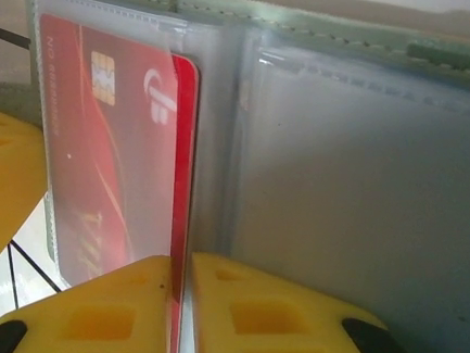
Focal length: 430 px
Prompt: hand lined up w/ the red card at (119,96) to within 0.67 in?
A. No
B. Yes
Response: A. No

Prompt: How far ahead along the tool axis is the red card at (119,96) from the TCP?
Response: 1.8 cm

